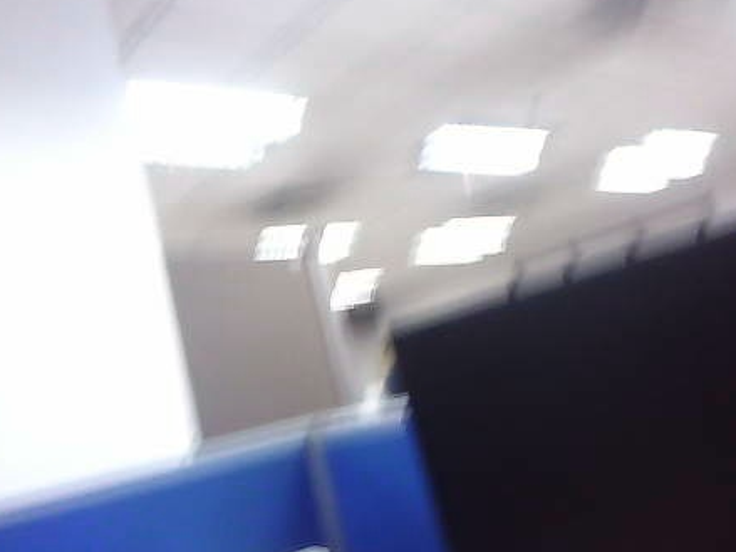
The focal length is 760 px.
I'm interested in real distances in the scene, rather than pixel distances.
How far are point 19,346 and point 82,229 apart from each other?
15.45 inches

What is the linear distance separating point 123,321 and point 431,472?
1.530 metres

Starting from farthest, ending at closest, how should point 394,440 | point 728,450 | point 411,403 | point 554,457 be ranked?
point 394,440 > point 411,403 > point 554,457 > point 728,450

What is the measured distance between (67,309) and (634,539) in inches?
68.03

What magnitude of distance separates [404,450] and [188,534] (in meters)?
0.306

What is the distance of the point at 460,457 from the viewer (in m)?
0.756

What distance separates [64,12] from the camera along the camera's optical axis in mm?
2326

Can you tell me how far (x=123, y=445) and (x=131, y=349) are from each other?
0.268 m

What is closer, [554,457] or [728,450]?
[728,450]

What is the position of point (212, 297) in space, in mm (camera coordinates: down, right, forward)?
(72, -515, 2492)

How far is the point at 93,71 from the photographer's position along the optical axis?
232.8 cm

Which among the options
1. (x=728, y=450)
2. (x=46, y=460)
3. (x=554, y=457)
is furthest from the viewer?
(x=46, y=460)

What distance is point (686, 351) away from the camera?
0.579 metres

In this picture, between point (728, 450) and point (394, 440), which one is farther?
point (394, 440)

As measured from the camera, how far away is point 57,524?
2.883 feet

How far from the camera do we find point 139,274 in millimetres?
2203

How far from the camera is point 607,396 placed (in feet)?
2.065

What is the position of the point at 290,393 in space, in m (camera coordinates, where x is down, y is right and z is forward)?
(0.390, -0.256, 2.510)

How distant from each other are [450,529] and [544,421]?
17.8 centimetres

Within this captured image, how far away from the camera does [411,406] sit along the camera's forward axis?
80.0 cm

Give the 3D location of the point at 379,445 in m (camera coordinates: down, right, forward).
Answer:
(0.238, 0.016, 1.065)

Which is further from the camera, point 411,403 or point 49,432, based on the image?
point 49,432

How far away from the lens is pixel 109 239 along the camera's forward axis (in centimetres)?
217.4
